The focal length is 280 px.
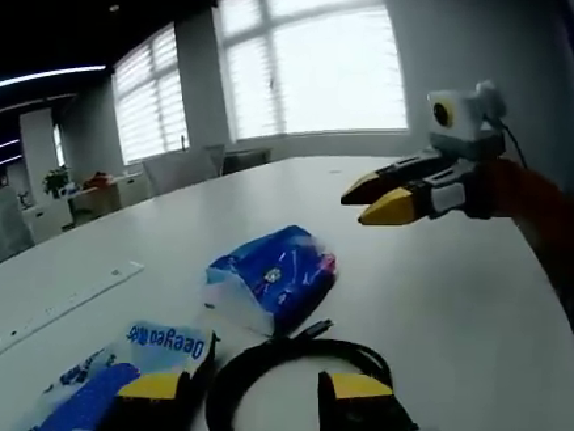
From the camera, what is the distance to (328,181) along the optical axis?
0.902m

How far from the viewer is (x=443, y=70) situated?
63.42 inches

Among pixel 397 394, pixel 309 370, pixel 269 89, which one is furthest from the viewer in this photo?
pixel 269 89

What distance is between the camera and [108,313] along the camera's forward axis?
0.893 feet

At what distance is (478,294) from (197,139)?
10.518 feet

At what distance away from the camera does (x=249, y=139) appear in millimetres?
2698

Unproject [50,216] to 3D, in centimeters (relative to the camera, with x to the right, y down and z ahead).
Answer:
(-248.7, -6.5, 215.7)

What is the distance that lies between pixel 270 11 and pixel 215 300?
281.1cm

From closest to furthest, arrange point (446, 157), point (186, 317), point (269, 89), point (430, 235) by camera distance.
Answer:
point (446, 157)
point (186, 317)
point (430, 235)
point (269, 89)

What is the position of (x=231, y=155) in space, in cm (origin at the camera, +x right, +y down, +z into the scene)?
(-47.5, -52.9, 234.6)

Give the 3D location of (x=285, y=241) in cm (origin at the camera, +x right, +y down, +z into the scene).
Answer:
(-0.2, 2.9, 30.9)

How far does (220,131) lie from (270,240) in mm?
2769

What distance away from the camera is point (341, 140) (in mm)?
2237

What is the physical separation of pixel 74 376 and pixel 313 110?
2440 millimetres

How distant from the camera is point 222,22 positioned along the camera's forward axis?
2.444m

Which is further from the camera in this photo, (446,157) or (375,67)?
(375,67)

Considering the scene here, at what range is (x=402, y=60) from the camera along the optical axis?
1755 mm

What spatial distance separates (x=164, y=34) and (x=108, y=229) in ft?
11.461

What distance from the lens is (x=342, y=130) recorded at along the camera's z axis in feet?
7.280

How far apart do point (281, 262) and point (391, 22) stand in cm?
227.0

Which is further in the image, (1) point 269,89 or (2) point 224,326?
(1) point 269,89

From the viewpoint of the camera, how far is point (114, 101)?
146.13 inches

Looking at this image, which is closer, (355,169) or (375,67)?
(355,169)
